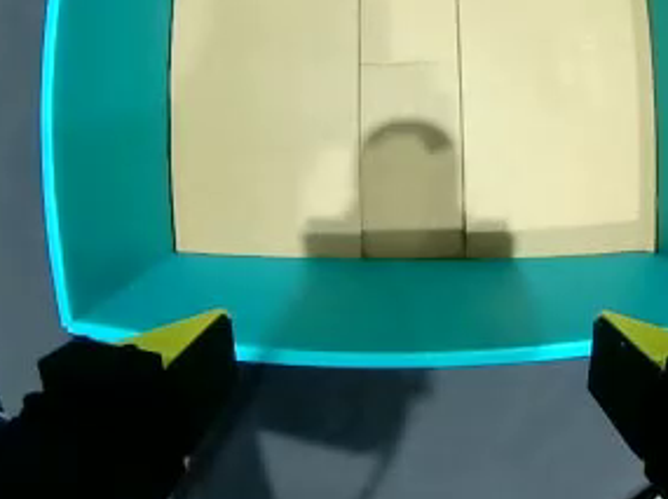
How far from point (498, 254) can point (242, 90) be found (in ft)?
0.696

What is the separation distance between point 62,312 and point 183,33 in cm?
21.6

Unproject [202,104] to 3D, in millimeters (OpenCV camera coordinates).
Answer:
(-98, -101, 343)

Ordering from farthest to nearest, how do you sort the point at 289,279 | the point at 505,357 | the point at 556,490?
1. the point at 556,490
2. the point at 289,279
3. the point at 505,357

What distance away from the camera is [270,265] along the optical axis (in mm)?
340

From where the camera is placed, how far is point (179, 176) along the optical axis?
0.359m

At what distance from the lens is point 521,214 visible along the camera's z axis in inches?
12.65

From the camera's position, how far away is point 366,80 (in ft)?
1.048

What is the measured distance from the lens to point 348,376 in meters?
0.374

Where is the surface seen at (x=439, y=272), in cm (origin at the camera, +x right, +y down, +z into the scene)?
(6.6, 1.6, 31.1)

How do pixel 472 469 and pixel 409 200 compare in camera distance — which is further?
pixel 472 469

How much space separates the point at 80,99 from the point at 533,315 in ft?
0.872

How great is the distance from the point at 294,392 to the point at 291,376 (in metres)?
0.015

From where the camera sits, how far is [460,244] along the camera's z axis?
1.092 feet

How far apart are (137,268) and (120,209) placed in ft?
0.138

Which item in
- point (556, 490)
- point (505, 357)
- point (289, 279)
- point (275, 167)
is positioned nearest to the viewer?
point (505, 357)

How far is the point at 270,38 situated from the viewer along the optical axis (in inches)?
12.74

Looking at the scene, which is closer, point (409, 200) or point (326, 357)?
point (326, 357)

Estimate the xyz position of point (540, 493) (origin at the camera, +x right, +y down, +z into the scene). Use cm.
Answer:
(16.6, 22.7, 37.7)

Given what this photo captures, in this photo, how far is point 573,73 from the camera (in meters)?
0.294

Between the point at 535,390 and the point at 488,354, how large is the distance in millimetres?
183

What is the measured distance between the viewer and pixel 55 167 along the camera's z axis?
0.229 m

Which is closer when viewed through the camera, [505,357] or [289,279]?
[505,357]
